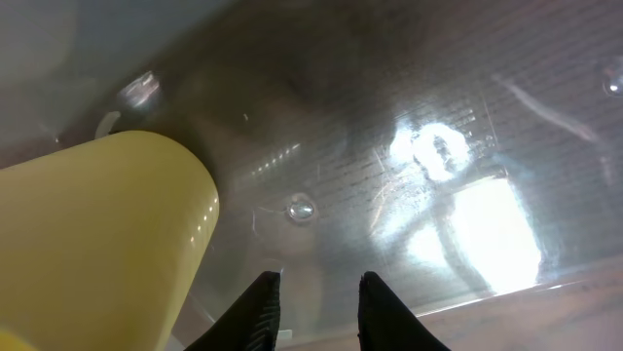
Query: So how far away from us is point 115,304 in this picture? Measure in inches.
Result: 2.8 in
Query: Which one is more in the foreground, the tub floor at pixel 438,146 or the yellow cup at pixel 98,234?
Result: The yellow cup
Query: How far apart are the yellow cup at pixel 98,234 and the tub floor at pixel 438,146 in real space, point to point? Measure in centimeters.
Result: 10.6 cm
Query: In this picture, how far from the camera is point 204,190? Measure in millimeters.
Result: 121 mm
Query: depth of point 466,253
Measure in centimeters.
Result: 13.4 cm
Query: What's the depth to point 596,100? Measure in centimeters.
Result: 10.0 cm
